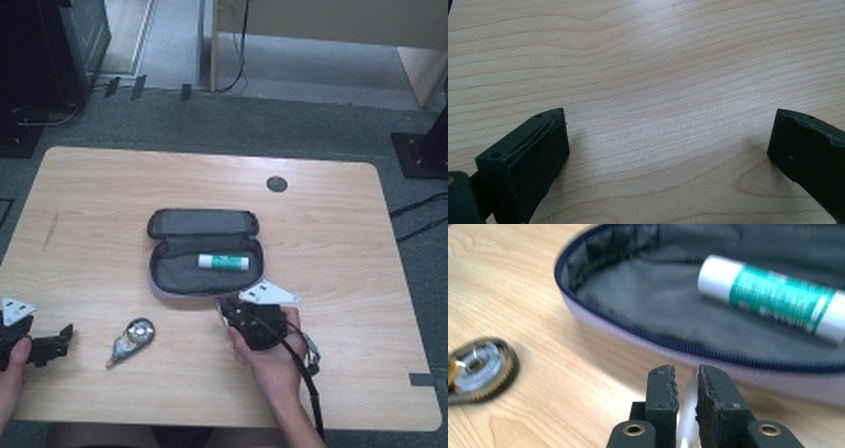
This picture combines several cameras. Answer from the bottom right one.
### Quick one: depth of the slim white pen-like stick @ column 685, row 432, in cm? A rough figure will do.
14 centimetres

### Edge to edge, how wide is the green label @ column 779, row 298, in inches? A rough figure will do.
1 inch

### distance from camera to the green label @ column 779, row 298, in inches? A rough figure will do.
6 inches

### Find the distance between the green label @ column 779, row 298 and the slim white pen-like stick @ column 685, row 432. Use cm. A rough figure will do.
10 centimetres

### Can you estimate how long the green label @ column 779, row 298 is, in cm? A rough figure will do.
5 centimetres

